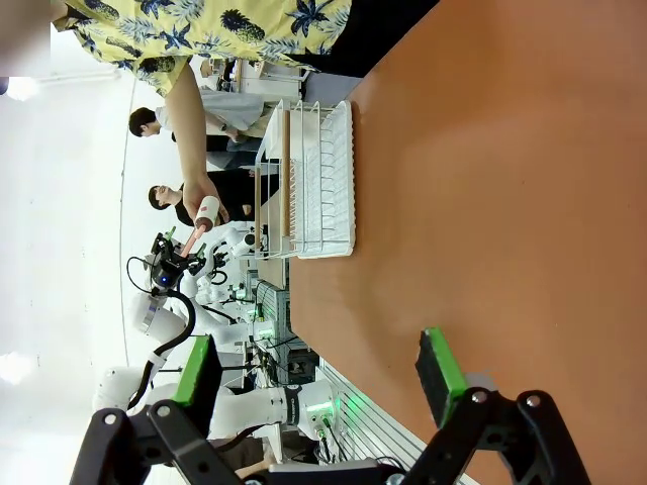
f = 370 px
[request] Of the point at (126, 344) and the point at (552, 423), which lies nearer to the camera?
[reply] The point at (552, 423).
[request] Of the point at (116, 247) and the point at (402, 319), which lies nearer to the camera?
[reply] The point at (402, 319).
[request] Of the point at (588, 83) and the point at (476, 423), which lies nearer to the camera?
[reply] The point at (476, 423).
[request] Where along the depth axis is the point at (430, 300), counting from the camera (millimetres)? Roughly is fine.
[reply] 464 mm.
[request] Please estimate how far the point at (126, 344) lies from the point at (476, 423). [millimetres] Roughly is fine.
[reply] 4564 mm.
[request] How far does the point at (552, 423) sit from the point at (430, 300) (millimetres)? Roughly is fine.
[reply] 393 mm.
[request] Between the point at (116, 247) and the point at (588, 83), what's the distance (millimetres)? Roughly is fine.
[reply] 4508 mm.
